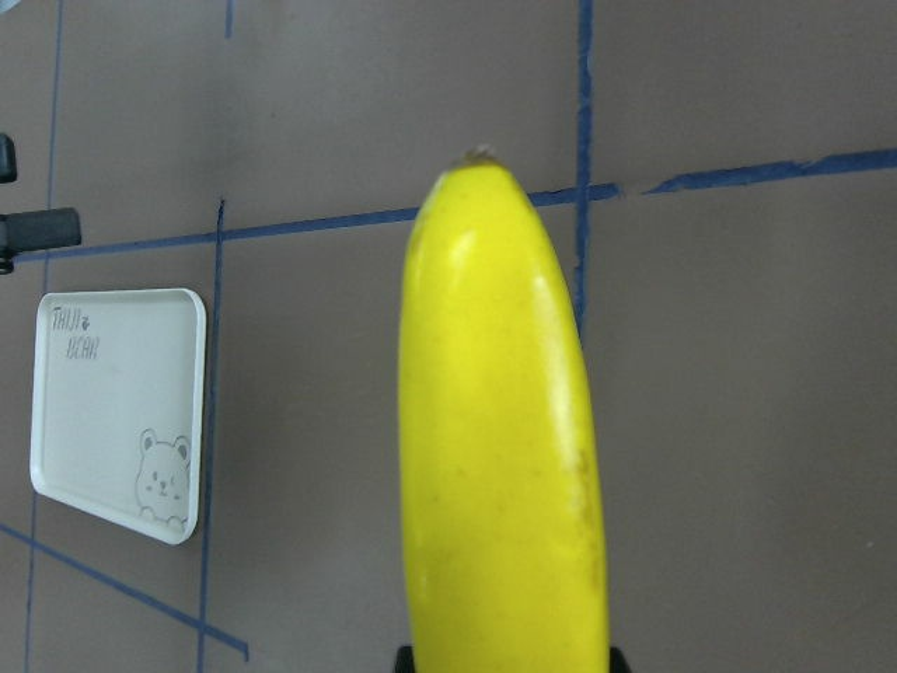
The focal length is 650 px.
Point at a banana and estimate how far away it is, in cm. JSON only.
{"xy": [502, 529], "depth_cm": 12.6}
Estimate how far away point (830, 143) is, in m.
0.346
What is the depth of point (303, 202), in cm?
59.1
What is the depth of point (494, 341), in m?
0.135
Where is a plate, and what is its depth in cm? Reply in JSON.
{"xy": [119, 356], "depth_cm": 76.9}
